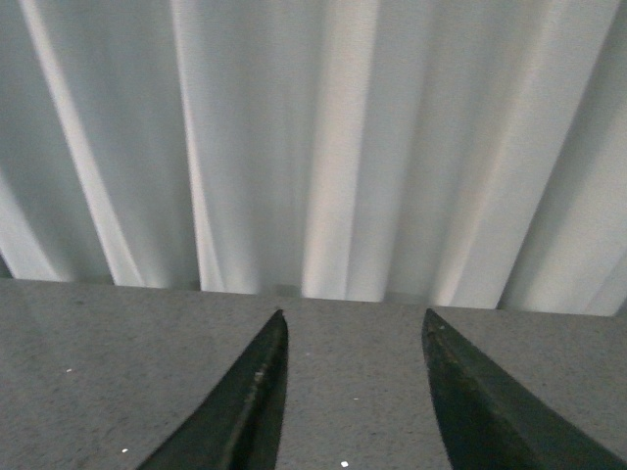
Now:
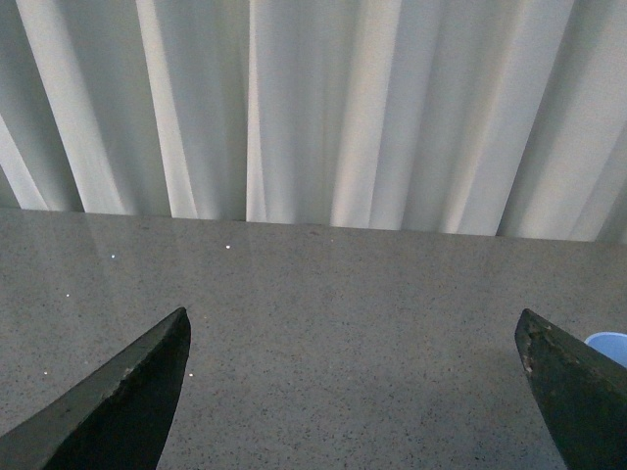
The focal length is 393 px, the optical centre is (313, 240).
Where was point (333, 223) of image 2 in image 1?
[304, 292]
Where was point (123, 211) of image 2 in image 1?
[57, 276]
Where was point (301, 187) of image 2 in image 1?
[264, 252]
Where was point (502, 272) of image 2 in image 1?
hidden
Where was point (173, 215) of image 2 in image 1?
[116, 284]
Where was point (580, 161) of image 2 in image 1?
[602, 232]
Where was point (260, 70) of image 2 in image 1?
[199, 126]
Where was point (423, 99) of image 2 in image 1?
[408, 158]
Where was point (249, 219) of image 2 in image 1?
[204, 289]
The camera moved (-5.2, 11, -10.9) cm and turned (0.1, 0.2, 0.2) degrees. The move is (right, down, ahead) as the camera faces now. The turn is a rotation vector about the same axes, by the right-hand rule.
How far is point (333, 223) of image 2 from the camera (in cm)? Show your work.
In image 1: (304, 292)
Lens distortion: small
Corrected for the turn = (304, 292) rotated by (-0.1, -0.2, -0.2) degrees = (303, 293)
Parallax in y = 293 - 223 = 70 px
Pixels from centre = 293 - 240 = 53 px
Depth = (focal length × move down - pixels from centre × move ahead) / parallax = (393 × 11 - 53 × (-10.9)) / 70 = (4323 - (-577.7)) / 70 = 4900.7 / 70 = 70.0 cm
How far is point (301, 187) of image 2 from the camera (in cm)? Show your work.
In image 1: (264, 252)
Lens distortion: small
Corrected for the turn = (264, 252) rotated by (-0.1, -0.2, -0.2) degrees = (263, 253)
Parallax in y = 253 - 187 = 66 px
Pixels from centre = 253 - 240 = 13 px
Depth = (focal length × move down - pixels from centre × move ahead) / parallax = (393 × 11 - 13 × (-10.9)) / 66 = (4323 - (-141.7)) / 66 = 4464.7 / 66 = 67.6 cm
